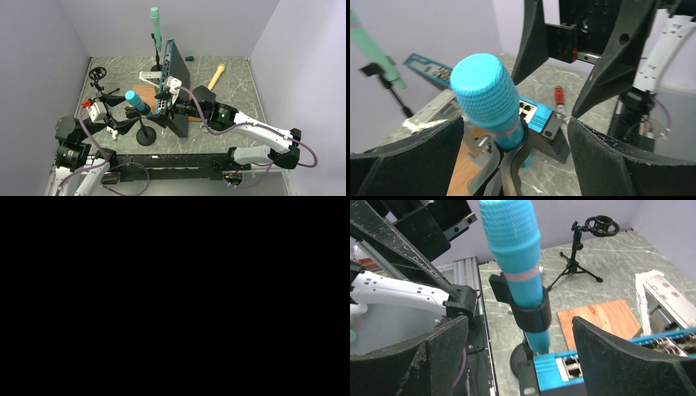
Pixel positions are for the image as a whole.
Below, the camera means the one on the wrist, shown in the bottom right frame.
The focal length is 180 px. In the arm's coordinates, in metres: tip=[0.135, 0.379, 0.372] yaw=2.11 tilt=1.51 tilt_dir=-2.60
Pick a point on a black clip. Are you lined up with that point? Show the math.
Black clip: at (532, 314)
Going straight down, the gripper lands at: (532, 391)
Gap right in the picture ≈ 0.011 m
Gap up in the picture ≈ 0.022 m
Picture right, in the arm's axes = (cos(yaw), sin(yaw)) = (cos(2.11), sin(2.11)) = (-0.513, 0.858)
Picture up, in the arm's axes = (-sin(yaw), cos(yaw)) = (-0.858, -0.513)
Move = gap right × picture right + gap up × picture up = 0.011 × (-0.513, 0.858) + 0.022 × (-0.858, -0.513) = (-0.025, -0.002) m
Goal = tip + move = (0.135, 0.379) + (-0.025, -0.002) = (0.110, 0.377) m
Length of the move = √((-0.025)² + (-0.002)²) = 0.025 m
Lined up (within 0.02 m)? 0.025 ≥ 0.02, so no
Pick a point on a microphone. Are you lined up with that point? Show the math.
Microphone: at (515, 245)
Going straight down, the gripper lands at: (532, 391)
Gap right in the picture ≈ 0.001 m
Gap up in the picture ≈ 0.037 m
Picture right, in the arm's axes = (cos(yaw), sin(yaw)) = (cos(2.11), sin(2.11)) = (-0.513, 0.858)
Picture up, in the arm's axes = (-sin(yaw), cos(yaw)) = (-0.858, -0.513)
Move = gap right × picture right + gap up × picture up = 0.001 × (-0.513, 0.858) + 0.037 × (-0.858, -0.513) = (-0.032, -0.018) m
Goal = tip + move = (0.135, 0.379) + (-0.032, -0.018) = (0.103, 0.361) m
Length of the move = √((-0.032)² + (-0.018)²) = 0.037 m
Lined up (within 0.02 m)? 0.037 ≥ 0.02, so no
